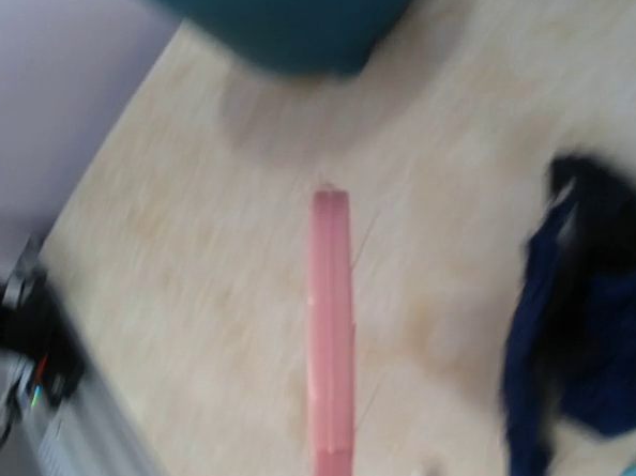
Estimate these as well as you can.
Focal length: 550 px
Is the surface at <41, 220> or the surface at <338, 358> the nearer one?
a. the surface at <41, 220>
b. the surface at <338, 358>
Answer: b
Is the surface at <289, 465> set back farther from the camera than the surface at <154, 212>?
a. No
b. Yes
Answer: a
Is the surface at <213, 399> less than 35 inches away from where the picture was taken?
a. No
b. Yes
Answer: b
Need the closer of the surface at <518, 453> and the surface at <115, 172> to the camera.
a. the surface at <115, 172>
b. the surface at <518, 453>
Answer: b
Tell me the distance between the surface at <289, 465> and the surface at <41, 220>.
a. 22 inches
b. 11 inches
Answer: a
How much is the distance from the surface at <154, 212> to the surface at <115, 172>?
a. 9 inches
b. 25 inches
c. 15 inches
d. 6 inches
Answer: d
